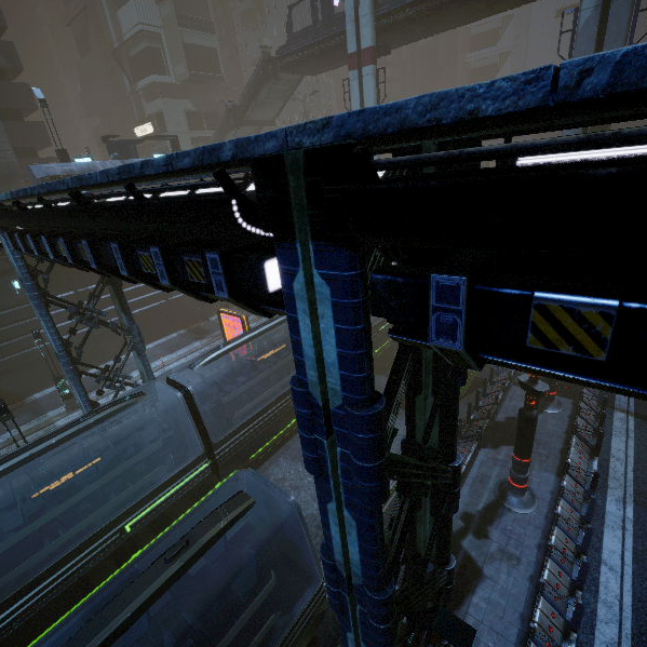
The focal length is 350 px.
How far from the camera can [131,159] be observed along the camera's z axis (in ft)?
86.4

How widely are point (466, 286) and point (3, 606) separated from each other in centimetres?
1447

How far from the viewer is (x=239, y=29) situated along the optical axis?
5612cm

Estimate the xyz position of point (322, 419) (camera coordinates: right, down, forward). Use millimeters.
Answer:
(-10, 1055, 3822)

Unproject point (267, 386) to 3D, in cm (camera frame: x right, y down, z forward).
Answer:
(-303, 338, 1876)

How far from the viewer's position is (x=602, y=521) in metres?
11.7

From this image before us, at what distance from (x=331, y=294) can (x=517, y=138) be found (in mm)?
65702

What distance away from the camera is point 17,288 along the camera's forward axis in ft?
72.1

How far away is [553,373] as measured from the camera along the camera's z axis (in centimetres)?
238

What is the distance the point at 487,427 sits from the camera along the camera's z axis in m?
15.6

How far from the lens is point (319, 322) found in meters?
3.24

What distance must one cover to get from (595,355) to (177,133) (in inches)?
2186

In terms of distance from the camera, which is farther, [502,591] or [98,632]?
[502,591]

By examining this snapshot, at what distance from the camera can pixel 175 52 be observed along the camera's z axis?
141 feet

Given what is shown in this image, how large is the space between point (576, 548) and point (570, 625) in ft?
7.90

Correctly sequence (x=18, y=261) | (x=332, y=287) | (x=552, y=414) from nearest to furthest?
(x=332, y=287), (x=18, y=261), (x=552, y=414)

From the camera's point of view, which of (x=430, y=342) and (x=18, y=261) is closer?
(x=430, y=342)

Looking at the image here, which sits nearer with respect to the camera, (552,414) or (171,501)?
(171,501)

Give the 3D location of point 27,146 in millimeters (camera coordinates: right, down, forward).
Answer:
(-26926, -16143, 31246)

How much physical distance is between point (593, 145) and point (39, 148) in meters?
46.3

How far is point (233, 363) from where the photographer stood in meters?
17.2

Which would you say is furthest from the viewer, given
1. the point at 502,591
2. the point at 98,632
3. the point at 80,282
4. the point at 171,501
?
the point at 80,282

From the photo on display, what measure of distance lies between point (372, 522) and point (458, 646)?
2.62 metres
